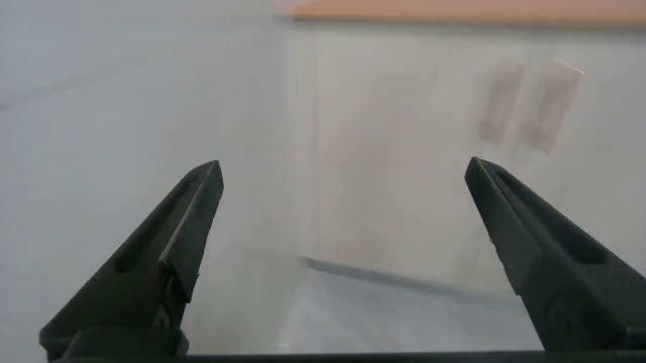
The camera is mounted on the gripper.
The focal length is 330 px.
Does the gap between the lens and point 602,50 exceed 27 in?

no

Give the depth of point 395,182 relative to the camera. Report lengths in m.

Approximately 0.682 m.

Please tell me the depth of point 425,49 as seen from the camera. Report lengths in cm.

It's about 53.2 cm away.

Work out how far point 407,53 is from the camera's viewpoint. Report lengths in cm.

Its depth is about 54.3 cm.

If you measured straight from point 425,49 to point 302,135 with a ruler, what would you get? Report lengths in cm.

Close to 28.1 cm.

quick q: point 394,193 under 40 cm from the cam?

no

